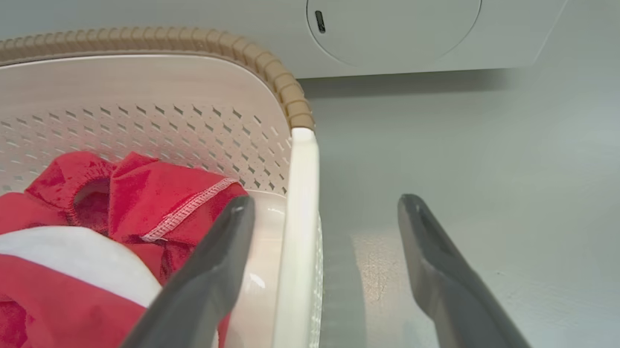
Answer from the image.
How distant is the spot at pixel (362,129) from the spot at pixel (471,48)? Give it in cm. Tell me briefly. About 10.5 centimeters apart.
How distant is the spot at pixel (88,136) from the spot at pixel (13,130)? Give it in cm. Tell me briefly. About 5.2 centimeters apart.
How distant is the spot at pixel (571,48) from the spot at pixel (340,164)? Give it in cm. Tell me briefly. About 23.1 centimeters apart.
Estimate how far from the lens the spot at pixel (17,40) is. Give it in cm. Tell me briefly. 21.9 centimeters, roughly.
